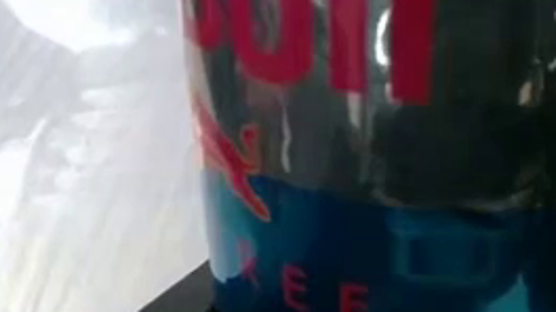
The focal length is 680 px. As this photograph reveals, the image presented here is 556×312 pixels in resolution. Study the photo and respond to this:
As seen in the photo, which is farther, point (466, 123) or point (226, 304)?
point (226, 304)

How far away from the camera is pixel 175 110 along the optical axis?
22.6 cm

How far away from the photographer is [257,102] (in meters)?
0.06

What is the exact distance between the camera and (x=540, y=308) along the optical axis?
62 mm

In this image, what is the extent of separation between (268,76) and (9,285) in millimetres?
171

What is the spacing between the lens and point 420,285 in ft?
0.20

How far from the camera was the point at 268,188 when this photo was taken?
6.5 cm

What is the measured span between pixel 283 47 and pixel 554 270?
3.2 cm

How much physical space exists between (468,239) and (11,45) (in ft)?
0.82

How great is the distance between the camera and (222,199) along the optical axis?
0.235 feet

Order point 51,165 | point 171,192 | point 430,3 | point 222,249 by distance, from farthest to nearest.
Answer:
point 51,165, point 171,192, point 222,249, point 430,3

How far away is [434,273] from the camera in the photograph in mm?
61

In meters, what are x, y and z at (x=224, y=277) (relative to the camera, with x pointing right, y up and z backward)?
(-0.006, -0.014, -0.078)

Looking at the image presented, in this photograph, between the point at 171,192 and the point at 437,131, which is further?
the point at 171,192

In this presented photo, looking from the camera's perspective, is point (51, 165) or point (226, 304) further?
point (51, 165)

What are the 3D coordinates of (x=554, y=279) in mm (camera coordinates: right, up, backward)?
(26, -12, -61)

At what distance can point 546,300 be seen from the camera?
62 mm

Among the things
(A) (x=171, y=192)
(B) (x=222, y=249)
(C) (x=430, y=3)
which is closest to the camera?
(C) (x=430, y=3)

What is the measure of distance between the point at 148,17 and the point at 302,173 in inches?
8.20

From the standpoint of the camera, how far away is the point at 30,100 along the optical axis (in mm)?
252

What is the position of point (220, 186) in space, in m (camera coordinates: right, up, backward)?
(-0.006, -0.003, -0.072)

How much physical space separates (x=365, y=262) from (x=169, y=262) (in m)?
0.14

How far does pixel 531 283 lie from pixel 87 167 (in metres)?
0.18
